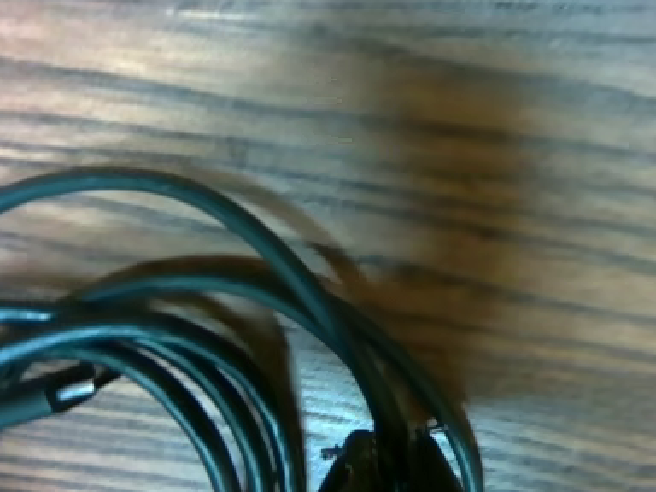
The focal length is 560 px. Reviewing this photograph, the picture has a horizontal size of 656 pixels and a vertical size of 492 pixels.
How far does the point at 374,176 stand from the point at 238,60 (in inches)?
1.14

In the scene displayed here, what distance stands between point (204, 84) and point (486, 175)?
0.05m

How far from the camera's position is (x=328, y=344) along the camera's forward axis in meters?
0.10

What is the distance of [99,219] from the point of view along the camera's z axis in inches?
4.14

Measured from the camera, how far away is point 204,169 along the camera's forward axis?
9.9 centimetres

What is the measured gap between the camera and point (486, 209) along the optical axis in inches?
3.60

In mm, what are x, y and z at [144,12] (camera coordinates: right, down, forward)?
(-29, -37, 94)

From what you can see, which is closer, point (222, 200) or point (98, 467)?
point (222, 200)

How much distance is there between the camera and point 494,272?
3.70 inches

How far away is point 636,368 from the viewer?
0.307 feet

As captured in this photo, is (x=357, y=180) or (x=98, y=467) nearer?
(x=357, y=180)

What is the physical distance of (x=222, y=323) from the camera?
106 millimetres

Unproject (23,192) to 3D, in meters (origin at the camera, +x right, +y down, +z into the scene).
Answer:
(-0.053, -0.009, 0.105)

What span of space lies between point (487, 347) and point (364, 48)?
0.183ft

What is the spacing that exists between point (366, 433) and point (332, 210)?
0.127ft

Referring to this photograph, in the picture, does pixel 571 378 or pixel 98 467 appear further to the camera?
pixel 98 467

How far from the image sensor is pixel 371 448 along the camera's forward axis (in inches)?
3.28

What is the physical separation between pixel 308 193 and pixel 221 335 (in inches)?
1.27

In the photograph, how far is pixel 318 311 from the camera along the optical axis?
0.319ft

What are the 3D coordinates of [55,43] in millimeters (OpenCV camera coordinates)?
(-44, -33, 98)
